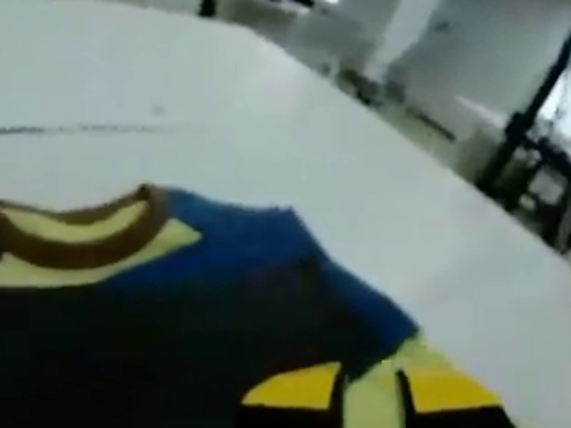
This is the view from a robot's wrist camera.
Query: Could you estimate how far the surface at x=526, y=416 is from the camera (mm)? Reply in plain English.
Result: Roughly 216 millimetres from the viewpoint.
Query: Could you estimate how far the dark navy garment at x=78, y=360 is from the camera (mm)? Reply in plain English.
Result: Roughly 157 millimetres from the viewpoint.
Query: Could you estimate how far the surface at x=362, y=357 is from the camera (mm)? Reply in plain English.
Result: Roughly 219 millimetres from the viewpoint.
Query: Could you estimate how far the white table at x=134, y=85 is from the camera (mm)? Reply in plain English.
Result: Roughly 429 millimetres from the viewpoint.
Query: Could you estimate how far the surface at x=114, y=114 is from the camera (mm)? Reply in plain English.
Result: Roughly 356 millimetres from the viewpoint.
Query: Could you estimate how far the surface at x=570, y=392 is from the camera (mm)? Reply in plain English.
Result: Roughly 247 millimetres from the viewpoint.
